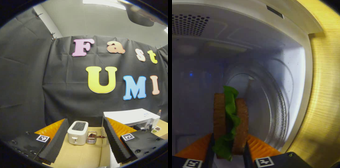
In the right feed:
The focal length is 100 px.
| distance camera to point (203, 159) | 4.8 centimeters |
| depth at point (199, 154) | 5.3 centimeters |
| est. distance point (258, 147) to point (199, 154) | 5.9 centimeters |
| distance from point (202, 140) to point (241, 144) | 4.5 centimeters |
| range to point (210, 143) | 8.0 centimeters |
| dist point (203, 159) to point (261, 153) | 5.2 centimeters |
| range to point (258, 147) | 8.4 centimeters |
